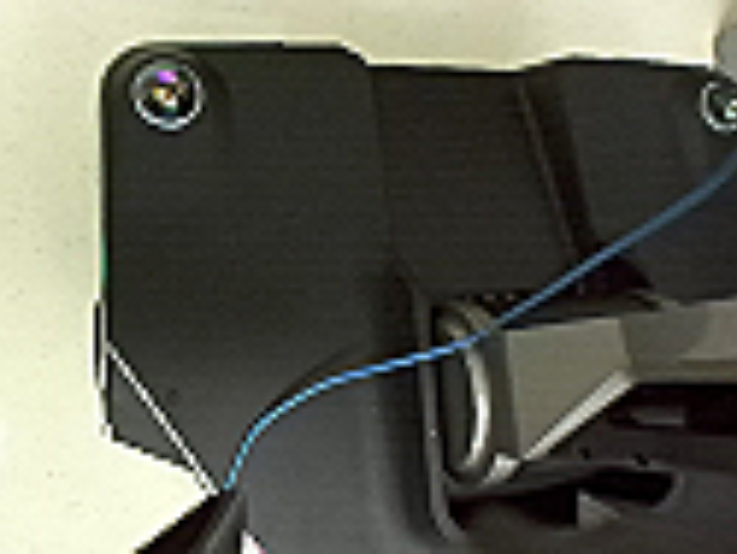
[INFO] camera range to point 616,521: 326 mm
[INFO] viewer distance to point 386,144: 496 mm
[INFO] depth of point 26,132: 636 mm
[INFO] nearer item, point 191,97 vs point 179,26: point 191,97
